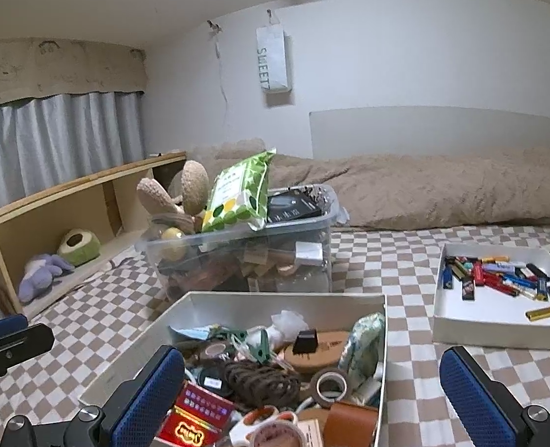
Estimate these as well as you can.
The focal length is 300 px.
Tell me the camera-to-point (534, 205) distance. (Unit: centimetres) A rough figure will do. Depth: 66 cm.
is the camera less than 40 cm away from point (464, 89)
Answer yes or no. No
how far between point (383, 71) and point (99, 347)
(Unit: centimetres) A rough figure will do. Roughly 128 cm.
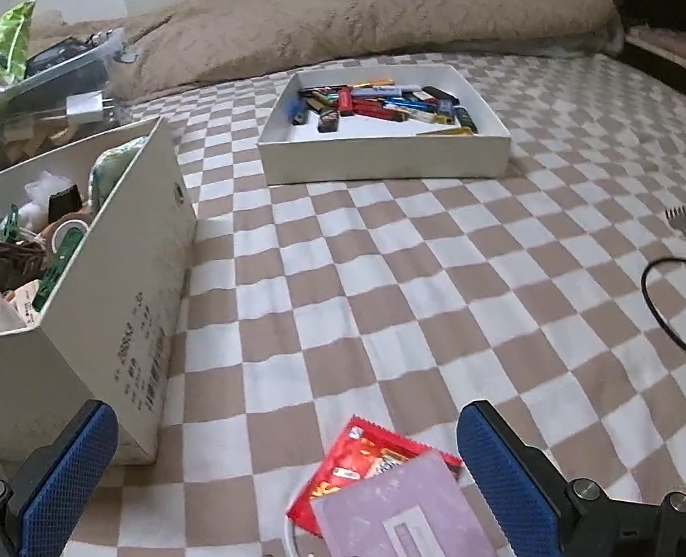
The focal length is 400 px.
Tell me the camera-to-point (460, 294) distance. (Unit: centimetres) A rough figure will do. Depth: 27 cm.
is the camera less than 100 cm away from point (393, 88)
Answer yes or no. Yes
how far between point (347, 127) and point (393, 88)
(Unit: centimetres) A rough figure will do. Roughly 13 cm.
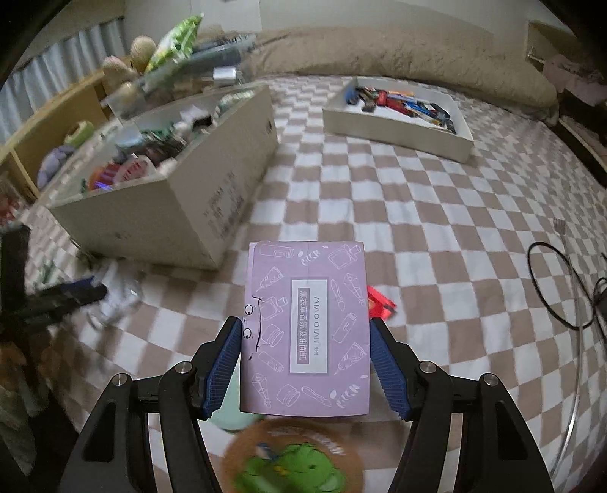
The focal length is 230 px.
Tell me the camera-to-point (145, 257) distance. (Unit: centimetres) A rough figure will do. Depth: 22 cm.
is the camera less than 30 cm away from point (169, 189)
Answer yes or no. Yes
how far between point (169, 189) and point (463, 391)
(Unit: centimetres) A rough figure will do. Roughly 20 cm.
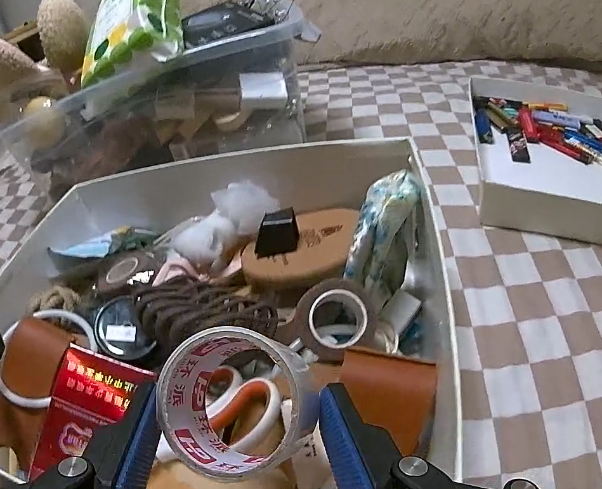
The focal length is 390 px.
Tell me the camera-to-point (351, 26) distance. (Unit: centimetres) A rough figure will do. Depth: 73 cm.
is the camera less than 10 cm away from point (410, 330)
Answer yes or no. No
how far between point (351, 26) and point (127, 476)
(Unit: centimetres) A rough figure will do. Roughly 85 cm.
